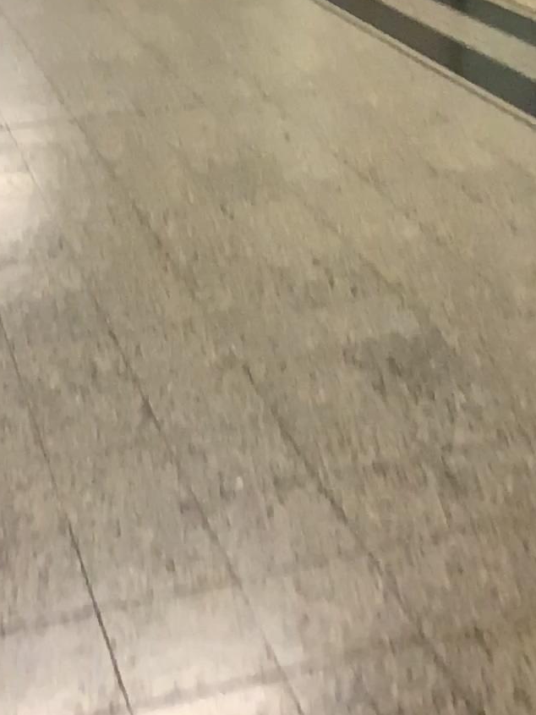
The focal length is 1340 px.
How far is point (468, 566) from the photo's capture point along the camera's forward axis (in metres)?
2.01

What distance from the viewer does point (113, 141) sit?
3.72 m

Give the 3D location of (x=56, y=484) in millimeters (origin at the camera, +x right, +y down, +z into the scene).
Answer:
(-340, 201, 2195)

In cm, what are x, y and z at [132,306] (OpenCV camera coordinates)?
(-28, -10, 278)

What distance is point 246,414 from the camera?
240 cm

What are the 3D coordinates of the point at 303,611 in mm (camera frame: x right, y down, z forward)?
(48, 346, 1920)

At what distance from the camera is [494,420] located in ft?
7.81

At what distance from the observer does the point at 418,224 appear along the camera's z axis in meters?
3.19

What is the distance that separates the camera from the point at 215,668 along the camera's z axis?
181 centimetres

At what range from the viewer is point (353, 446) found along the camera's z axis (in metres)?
2.31

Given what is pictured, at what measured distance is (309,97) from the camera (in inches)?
162

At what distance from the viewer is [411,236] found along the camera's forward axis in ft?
10.2
